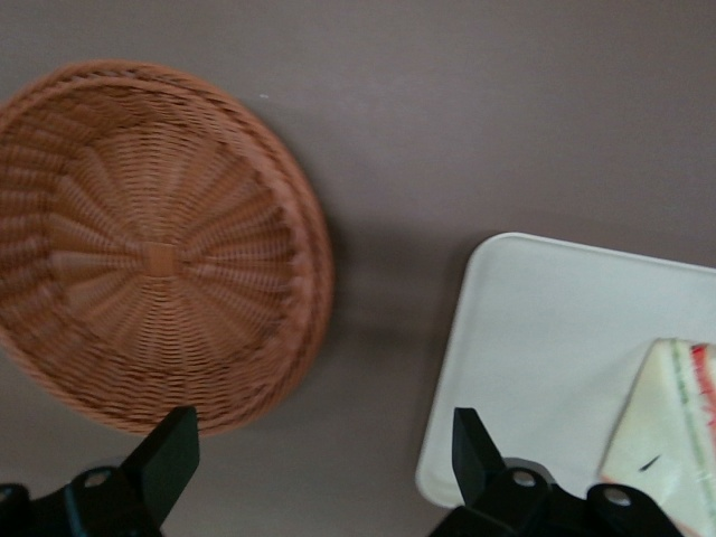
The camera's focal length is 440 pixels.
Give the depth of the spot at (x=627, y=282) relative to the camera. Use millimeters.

Approx. 353 millimeters

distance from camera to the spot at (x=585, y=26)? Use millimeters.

Approx. 312 millimeters

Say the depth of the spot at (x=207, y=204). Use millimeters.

Approx. 351 millimeters

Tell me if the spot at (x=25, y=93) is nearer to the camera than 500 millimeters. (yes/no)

Yes

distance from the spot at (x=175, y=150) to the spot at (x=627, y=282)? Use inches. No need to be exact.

Approx. 15 inches

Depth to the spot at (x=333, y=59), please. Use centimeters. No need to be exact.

Approx. 33 centimeters

